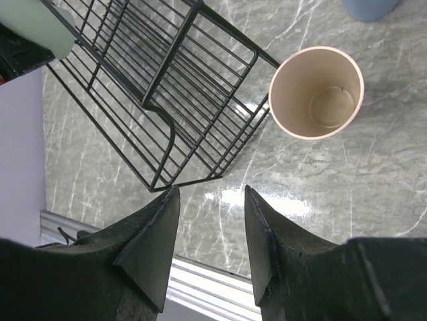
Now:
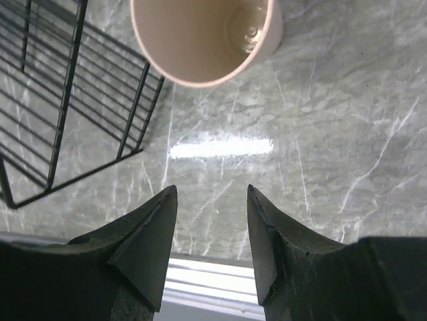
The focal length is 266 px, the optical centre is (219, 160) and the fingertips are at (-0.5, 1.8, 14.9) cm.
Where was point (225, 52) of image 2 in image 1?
[308, 120]
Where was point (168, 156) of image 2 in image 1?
[241, 186]
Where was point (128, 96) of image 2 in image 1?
[224, 134]
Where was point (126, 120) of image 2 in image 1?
[217, 151]
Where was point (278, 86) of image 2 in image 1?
[343, 150]
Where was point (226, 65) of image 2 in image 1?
[308, 128]
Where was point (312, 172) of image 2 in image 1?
[360, 221]
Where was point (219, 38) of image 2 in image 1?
[306, 109]
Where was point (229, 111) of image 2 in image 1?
[300, 161]
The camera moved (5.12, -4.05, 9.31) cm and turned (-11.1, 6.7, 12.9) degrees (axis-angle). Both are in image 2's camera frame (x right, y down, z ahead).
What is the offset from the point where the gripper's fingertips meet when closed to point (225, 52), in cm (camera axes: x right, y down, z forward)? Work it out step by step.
Match in image 1: (308, 120)
Lens distortion: small
Without the rotation = (308, 120) rotated by (11.1, -6.7, -12.9) degrees = (261, 51)
Parallax in x = 261 − 225 = 36 px
Pixels from centre = 261 − 219 = 42 px
Depth = (focal length × move right − pixels from centre × move ahead) ÷ parallax = (266 × 5.12 − 42 × 9.31) ÷ 36 = (1361.92 − 391.02) ÷ 36 = 970.9 ÷ 36 = 27.0 cm
Right of the camera = (x − centre x) × depth ÷ focal length = (225 − 219) × 27.0 ÷ 266 = 0.6 cm
Down from the camera = (y − centre y) × depth ÷ focal length = (52 − 160) × 27.0 ÷ 266 = -11.0 cm
From the fingertips = (right, down, depth) − fingertips = (0.6, -11.0, 27.0) − (-0.5, 1.8, 14.9) = (1.1, -12.8, 12.1) cm
Between the fingers? no
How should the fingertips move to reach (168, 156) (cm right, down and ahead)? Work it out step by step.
Match in image 1: (241, 186)
Lens distortion: small
Without the rotation = (241, 186) rotated by (11.1, -6.7, -12.9) degrees = (209, 133)
Parallax in x = 209 − 168 = 41 px
Pixels from centre = 209 − 219 = -10 px
Depth = (focal length × move right − pixels from centre × move ahead) ÷ parallax = (266 × 5.12 − (-10) × 9.31) ÷ 41 = (1361.92 − (-93.1)) ÷ 41 = 1455.02 ÷ 41 = 35.5 cm
Right of the camera = (x − centre x) × depth ÷ focal length = (168 − 219) × 35.5 ÷ 266 = -6.8 cm
Down from the camera = (y − centre y) × depth ÷ focal length = (156 − 160) × 35.5 ÷ 266 = -0.5 cm
From the fingertips = (right, down, depth) − fingertips = (-6.8, -0.5, 35.5) − (-0.5, 1.8, 14.9) = (-6.3, -2.3, 20.6) cm
Between the fingers? no
